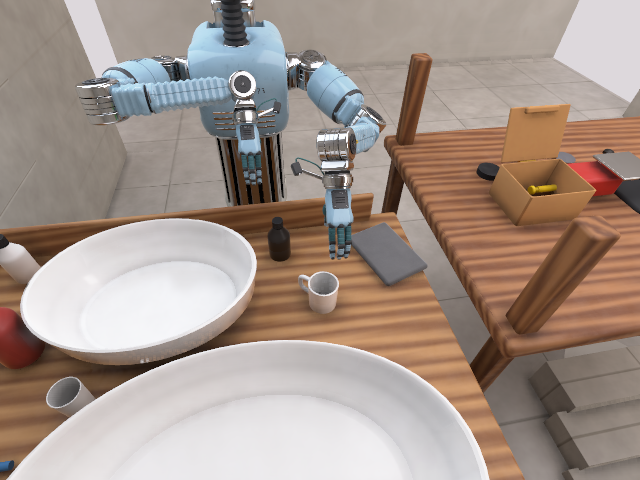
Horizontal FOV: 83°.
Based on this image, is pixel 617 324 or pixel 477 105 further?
pixel 477 105

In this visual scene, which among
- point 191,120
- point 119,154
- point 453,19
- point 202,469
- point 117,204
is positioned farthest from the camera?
point 453,19

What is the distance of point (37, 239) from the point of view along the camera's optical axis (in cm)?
94.3

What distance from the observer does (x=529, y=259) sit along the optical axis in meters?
0.943

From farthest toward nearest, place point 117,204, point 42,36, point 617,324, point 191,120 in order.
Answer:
point 191,120 > point 117,204 > point 42,36 > point 617,324

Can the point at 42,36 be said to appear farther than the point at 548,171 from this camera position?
Yes

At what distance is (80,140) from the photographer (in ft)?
6.620

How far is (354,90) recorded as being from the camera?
1.030m

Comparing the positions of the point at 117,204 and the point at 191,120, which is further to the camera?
the point at 191,120

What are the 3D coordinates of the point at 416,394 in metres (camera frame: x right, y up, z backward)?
(0.173, -0.277, -0.648)

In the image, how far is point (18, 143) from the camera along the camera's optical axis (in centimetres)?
149.2

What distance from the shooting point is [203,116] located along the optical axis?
1.117m

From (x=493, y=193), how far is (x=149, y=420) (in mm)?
1070

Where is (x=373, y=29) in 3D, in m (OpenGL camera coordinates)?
(0.559, 2.198, -3.768)

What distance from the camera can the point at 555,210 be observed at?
1.011 meters

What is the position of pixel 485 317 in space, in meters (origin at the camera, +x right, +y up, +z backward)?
(0.386, -0.181, -0.842)

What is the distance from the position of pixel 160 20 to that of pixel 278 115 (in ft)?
10.187

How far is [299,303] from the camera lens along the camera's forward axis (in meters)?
0.897

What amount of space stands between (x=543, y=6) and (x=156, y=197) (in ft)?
14.551

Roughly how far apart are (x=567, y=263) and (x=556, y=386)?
3.464 feet

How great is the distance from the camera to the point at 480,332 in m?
1.721

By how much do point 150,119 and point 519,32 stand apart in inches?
159.14

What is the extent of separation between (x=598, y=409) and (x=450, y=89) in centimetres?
315.0
